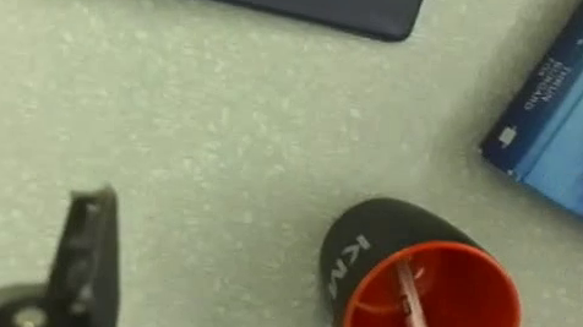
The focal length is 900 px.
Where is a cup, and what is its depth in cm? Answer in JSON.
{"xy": [388, 232], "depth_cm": 45.0}
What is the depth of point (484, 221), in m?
0.52
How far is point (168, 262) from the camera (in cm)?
50.8
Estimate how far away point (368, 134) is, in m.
0.50
